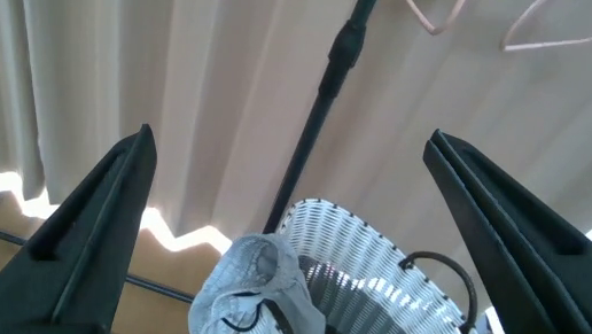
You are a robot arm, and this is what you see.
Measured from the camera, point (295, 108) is 822 millimetres away.
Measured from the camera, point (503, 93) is 788 millimetres away.
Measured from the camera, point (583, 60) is 741 millimetres away.
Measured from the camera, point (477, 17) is 702 millimetres away.
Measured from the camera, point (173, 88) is 800 millimetres away.
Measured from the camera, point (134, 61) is 763 millimetres away.
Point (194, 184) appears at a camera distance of 971 millimetres.
